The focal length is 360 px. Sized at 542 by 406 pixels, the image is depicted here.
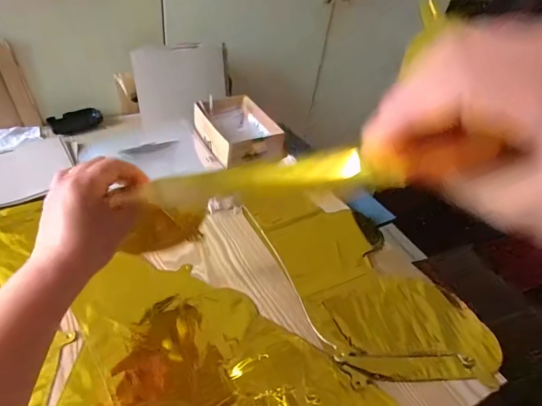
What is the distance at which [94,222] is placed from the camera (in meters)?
0.283

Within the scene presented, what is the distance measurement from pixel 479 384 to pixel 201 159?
0.603 m

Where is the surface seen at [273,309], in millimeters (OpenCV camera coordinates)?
(2, 140, 481)

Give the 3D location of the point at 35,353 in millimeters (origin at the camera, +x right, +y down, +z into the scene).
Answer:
(-165, 105, 239)

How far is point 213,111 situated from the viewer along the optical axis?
78.7 centimetres

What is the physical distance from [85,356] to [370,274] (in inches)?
15.45

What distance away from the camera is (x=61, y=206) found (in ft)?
0.892

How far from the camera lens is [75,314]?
428 millimetres

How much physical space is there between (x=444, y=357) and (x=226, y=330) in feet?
0.870

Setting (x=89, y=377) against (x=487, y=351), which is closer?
(x=89, y=377)

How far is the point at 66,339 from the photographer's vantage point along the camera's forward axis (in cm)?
40.4

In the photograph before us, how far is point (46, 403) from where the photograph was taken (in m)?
0.352

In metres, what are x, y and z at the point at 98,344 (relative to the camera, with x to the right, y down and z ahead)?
(-0.202, 0.166, 0.408)

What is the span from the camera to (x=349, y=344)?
1.486ft

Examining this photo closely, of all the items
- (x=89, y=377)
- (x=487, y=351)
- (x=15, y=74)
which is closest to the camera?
(x=89, y=377)

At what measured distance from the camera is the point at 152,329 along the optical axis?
43.7cm

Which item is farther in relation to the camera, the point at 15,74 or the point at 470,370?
the point at 15,74

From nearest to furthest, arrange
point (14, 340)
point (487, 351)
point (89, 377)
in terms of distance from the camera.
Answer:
1. point (14, 340)
2. point (89, 377)
3. point (487, 351)

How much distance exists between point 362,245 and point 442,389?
216 mm

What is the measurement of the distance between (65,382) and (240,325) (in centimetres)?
20.6

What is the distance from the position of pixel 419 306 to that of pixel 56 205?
0.451 m

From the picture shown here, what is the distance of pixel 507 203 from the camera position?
0.486 feet

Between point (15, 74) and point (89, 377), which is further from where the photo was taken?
point (15, 74)
